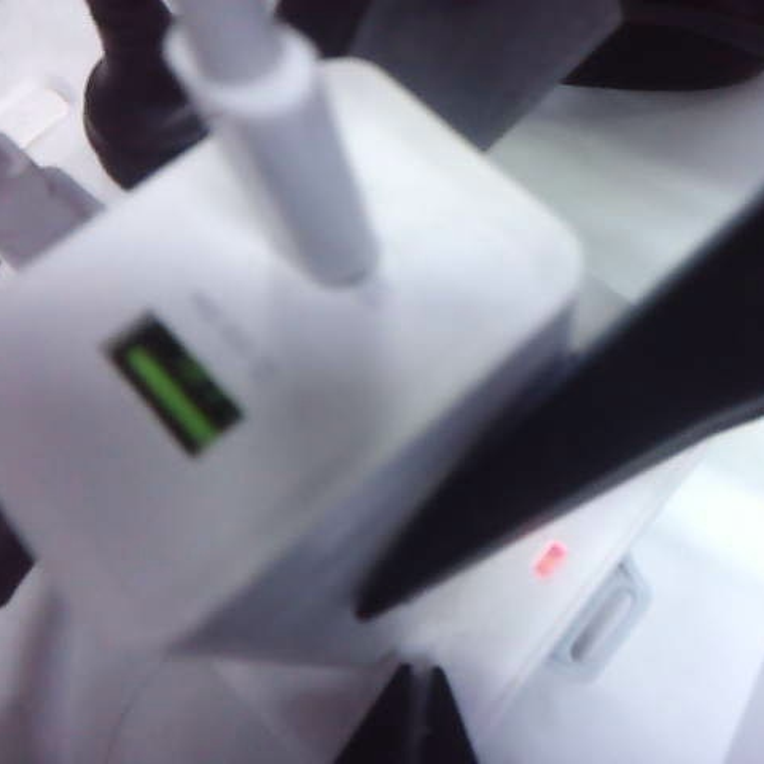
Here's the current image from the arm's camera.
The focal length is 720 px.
Q: how far away is the red light located at (x=546, y=569) from the camera in this shot
A: 13.1cm.
Q: Which way should the end effector shift to line up with the red light located at (x=546, y=569), left or right?
A: Right.
